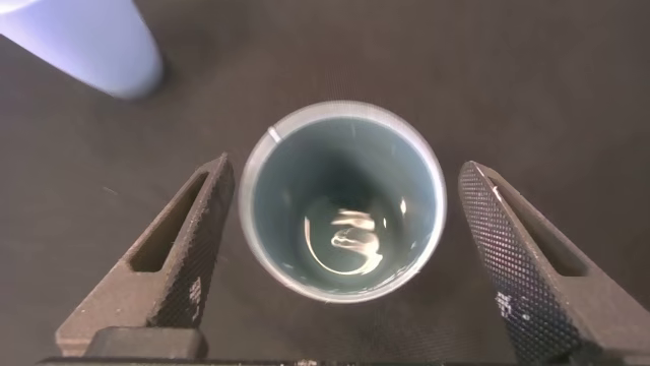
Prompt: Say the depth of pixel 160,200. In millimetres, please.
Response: I'd estimate 572 mm.

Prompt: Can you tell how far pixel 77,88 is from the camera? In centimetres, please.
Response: Somewhere near 61.9 cm.

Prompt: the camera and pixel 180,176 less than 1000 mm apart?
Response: Yep.

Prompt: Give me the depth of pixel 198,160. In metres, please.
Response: The depth is 0.589 m.

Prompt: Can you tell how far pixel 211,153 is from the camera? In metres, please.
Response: I'd say 0.593 m.

